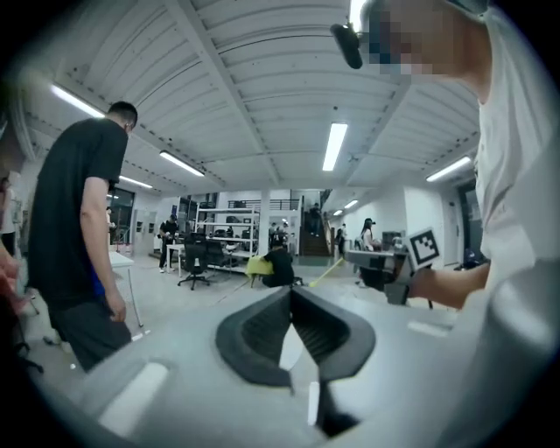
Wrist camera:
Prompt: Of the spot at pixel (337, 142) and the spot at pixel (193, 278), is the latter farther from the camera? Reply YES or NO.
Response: YES

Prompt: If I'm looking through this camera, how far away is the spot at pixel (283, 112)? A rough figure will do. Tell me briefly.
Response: Somewhere near 1.6 m.

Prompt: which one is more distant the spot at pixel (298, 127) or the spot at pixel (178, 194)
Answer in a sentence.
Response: The spot at pixel (178, 194) is farther.

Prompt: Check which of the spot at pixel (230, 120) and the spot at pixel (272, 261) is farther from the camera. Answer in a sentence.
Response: The spot at pixel (272, 261), it's more distant.

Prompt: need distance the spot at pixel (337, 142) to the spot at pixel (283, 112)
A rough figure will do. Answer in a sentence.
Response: That's roughly 0.9 m.

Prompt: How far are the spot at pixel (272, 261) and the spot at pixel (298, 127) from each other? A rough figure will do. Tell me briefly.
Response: 2.4 m

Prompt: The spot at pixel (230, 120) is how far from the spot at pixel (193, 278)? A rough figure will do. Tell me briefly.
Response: 3.0 m or so.

